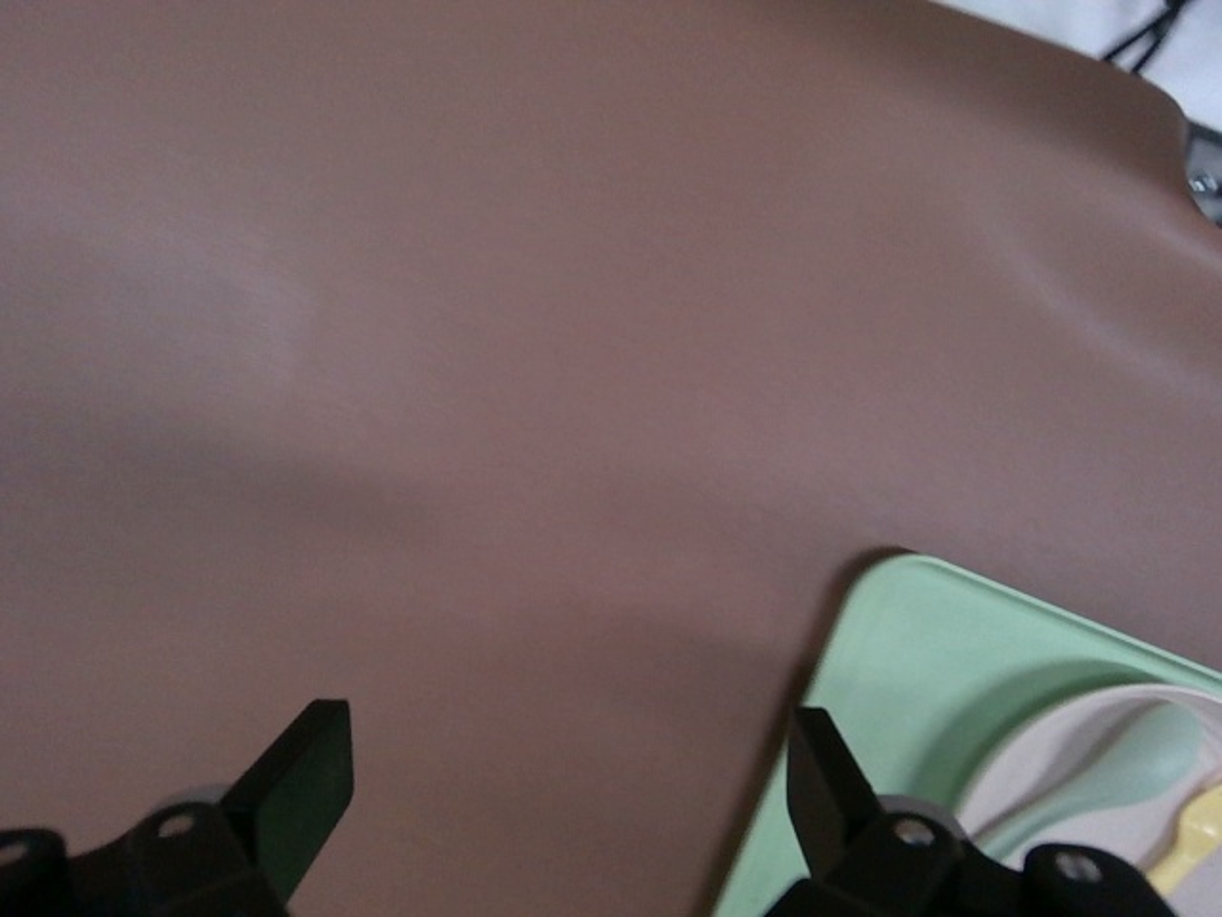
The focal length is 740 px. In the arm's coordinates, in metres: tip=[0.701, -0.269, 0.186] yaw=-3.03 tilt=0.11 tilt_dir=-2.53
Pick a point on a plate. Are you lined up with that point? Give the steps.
Plate: at (1062, 736)
Going straight down, the gripper lands at: (557, 585)
Offset right in the picture ≈ 0.247 m
Offset up in the picture ≈ -0.084 m
Picture right, in the arm's axes = (cos(yaw), sin(yaw)) = (cos(-3.03), sin(-3.03)) = (-0.994, -0.111)
Picture up, in the arm's axes = (-sin(yaw), cos(yaw)) = (0.111, -0.994)
Move = offset right · picture right + offset up · picture up = 0.247 · (-0.994, -0.111) + (-0.084) · (0.111, -0.994) = (-0.255, 0.056) m
New position = tip + move = (0.701, -0.269) + (-0.255, 0.056) = (0.446, -0.213) m
Length of the move = √((-0.255)² + 0.056²) = 0.261 m
Lined up (within 0.02 m)? 0.261 ≥ 0.02, so no
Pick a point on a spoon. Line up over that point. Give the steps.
Spoon: at (1152, 753)
Going straight down, the gripper lands at: (557, 585)
Offset right in the picture ≈ 0.285 m
Offset up in the picture ≈ -0.090 m
Picture right, in the arm's axes = (cos(yaw), sin(yaw)) = (cos(-3.03), sin(-3.03)) = (-0.994, -0.111)
Picture up, in the arm's axes = (-sin(yaw), cos(yaw)) = (0.111, -0.994)
Move = offset right · picture right + offset up · picture up = 0.285 · (-0.994, -0.111) + (-0.090) · (0.111, -0.994) = (-0.293, 0.058) m
New position = tip + move = (0.701, -0.269) + (-0.293, 0.058) = (0.408, -0.211) m
Length of the move = √((-0.293)² + 0.058²) = 0.299 m
Lined up to begin with (within 0.02 m)? 0.299 ≥ 0.02, so no
